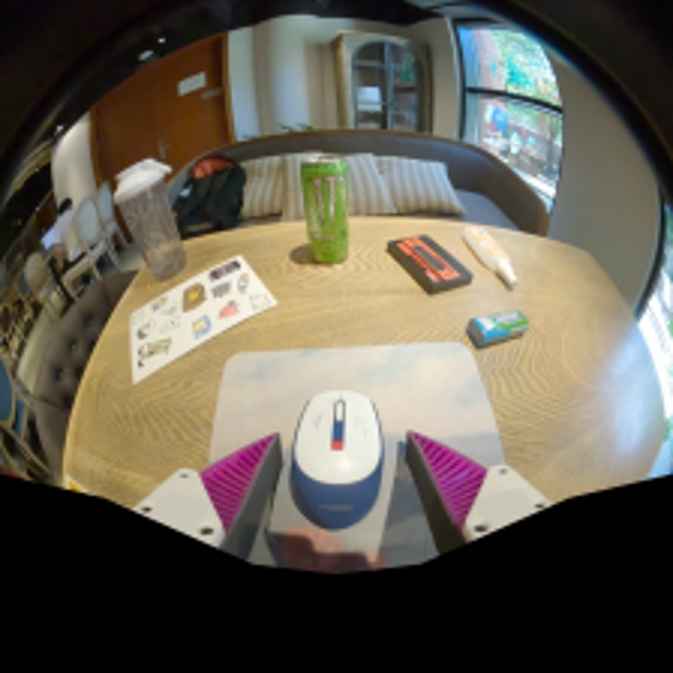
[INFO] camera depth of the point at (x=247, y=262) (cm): 38.5
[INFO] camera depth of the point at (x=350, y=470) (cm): 15.3
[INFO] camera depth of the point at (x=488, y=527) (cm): 5.6
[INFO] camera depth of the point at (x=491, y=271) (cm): 35.4
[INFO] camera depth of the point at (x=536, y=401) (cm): 21.1
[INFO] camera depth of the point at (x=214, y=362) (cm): 26.6
